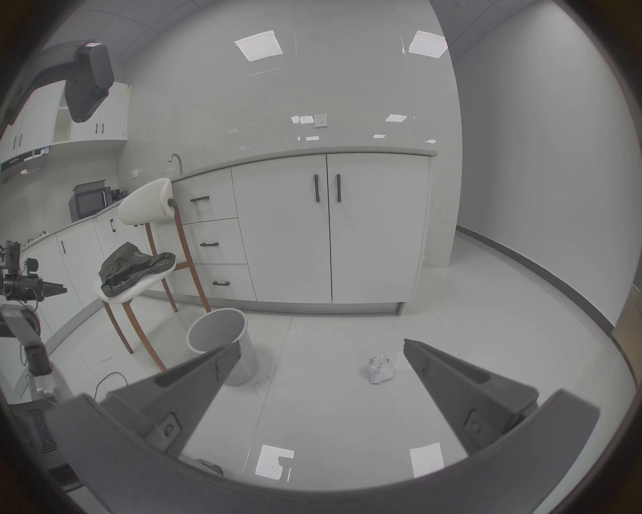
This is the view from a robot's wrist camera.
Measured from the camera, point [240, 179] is 0.628 m away.
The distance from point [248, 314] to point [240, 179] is 0.711 m.
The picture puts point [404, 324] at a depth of 0.794 m.
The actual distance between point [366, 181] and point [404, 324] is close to 0.697 m.
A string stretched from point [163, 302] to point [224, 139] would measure 1.305 m.
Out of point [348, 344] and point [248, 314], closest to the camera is point [348, 344].
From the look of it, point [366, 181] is 0.594 m from the camera.
